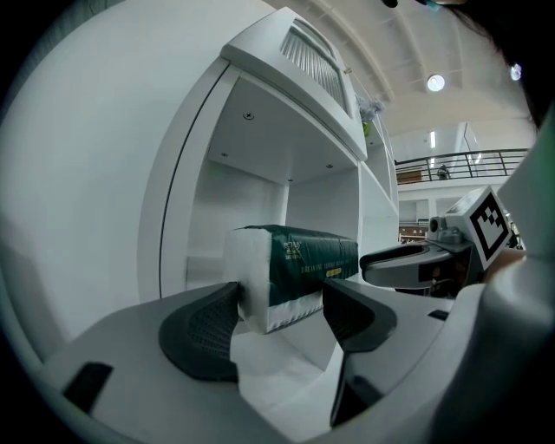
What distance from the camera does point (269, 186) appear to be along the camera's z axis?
1.322 ft

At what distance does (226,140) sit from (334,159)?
20.8cm

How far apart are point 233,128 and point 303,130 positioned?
4.30 inches

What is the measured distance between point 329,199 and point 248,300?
0.27 meters

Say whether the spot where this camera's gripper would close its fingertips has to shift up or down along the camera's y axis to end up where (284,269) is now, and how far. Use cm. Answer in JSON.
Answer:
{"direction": "up", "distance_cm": 2.5}

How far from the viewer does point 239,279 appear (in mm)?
85

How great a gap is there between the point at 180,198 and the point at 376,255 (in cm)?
20.3

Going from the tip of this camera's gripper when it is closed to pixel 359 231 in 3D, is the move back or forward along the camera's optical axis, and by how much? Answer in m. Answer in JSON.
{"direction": "forward", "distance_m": 0.119}

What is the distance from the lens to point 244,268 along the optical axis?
83 millimetres

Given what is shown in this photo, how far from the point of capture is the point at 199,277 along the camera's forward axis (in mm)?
168

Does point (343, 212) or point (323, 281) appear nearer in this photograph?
point (323, 281)

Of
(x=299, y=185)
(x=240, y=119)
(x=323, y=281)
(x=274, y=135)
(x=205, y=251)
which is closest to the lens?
(x=323, y=281)

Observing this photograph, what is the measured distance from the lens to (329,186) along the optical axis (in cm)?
29.0

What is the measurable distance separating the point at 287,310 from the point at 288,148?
0.24 meters

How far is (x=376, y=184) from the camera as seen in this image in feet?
1.06

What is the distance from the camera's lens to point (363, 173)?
0.28 meters

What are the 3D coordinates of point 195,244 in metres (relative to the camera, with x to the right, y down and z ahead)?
(-0.205, 0.058, 0.288)

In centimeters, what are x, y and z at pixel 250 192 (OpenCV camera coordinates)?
(-8.2, -8.2, 36.8)

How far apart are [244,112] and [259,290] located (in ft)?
0.67

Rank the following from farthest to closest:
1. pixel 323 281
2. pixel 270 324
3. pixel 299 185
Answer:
pixel 299 185 → pixel 323 281 → pixel 270 324

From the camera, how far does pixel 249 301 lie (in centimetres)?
7.6

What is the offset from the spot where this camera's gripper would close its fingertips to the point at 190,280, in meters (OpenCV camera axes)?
(-0.128, 0.029, 0.040)

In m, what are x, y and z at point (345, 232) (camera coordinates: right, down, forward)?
(0.134, 0.025, 0.246)

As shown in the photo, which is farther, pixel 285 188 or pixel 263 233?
pixel 285 188

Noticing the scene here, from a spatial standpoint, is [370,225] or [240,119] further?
[370,225]

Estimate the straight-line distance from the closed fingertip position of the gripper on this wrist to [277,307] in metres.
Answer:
0.04

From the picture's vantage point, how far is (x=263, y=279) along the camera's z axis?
2.76 inches
